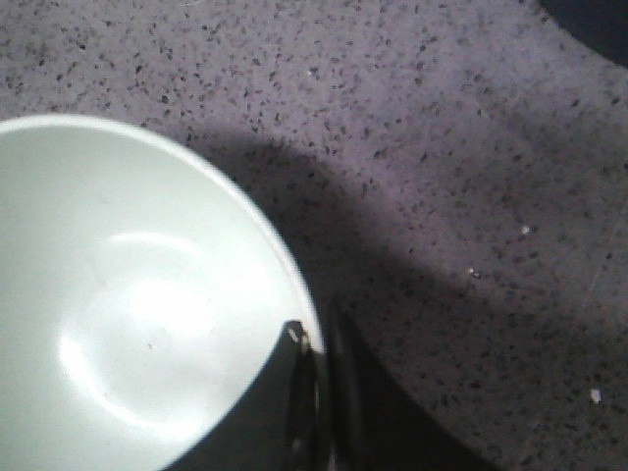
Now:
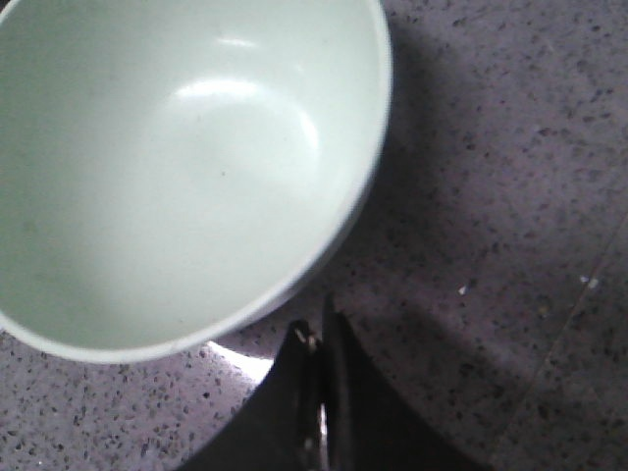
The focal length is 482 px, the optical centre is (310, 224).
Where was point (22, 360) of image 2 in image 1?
out of view
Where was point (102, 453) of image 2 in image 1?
out of view
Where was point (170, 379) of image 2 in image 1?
out of view
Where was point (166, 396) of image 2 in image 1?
out of view
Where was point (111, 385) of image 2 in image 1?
out of view
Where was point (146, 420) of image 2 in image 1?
out of view
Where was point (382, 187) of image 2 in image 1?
[324, 309]
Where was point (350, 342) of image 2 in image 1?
on the gripper
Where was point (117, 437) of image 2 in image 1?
out of view
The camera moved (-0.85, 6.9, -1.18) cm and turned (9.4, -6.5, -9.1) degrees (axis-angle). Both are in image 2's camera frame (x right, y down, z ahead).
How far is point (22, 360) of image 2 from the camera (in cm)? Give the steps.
Match in image 1: out of view, so can't triangulate
Depth ≈ 18.3 cm
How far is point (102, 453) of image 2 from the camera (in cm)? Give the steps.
Match in image 1: out of view, so can't triangulate
Depth ≈ 16.5 cm
